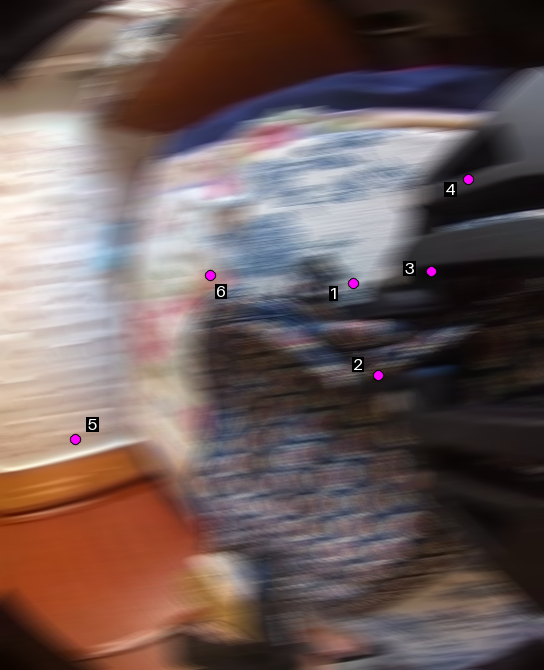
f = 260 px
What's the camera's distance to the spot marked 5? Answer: Approx. 146.2 cm
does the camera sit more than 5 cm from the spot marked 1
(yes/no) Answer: Yes
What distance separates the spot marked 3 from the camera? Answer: Approx. 6.1 cm
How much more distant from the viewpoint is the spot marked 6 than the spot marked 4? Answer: Approx. 59.2 cm
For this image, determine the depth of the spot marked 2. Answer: Approx. 8.4 cm
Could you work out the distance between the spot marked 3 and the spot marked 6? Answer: Approx. 62.9 cm
